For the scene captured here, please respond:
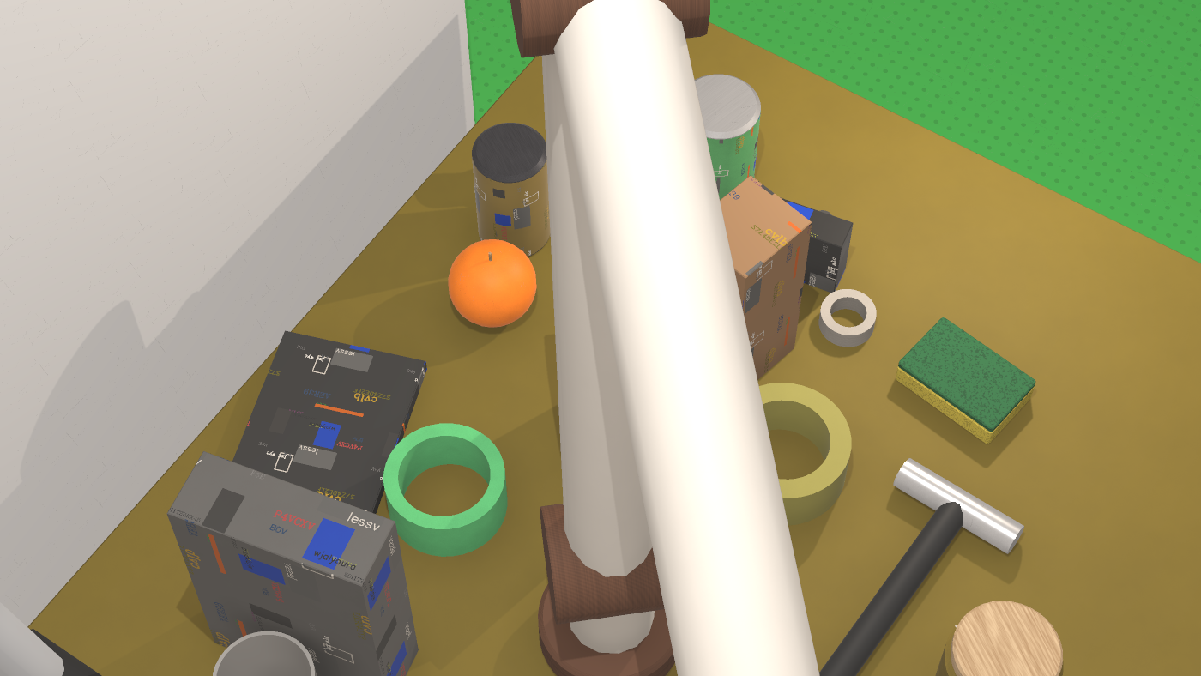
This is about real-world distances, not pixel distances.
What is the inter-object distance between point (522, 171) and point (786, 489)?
1.170ft

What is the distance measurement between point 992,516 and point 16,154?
0.86 meters

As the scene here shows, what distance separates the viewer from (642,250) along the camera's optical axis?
101.8cm

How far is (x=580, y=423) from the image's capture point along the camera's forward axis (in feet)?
4.50

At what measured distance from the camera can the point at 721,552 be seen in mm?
987

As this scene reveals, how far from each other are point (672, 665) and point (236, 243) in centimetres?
71.1

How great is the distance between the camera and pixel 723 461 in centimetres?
99.6

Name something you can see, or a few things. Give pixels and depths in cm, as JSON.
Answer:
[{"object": "can", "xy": [512, 186], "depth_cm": 178.8}, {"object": "book", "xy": [331, 417], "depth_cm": 177.7}]

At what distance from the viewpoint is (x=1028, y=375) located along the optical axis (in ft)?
5.85

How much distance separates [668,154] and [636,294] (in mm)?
72

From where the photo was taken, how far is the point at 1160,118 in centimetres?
279.7

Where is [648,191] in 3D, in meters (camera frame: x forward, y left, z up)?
(1.021, -0.023, 0.072)

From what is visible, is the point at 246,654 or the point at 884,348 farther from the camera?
the point at 884,348

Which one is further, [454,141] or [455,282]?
[454,141]

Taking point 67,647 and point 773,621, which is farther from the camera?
point 67,647

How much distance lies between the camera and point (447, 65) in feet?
7.63

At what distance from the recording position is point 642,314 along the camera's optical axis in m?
1.01

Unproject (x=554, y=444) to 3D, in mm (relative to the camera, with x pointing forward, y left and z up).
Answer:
(1778, 39, -91)
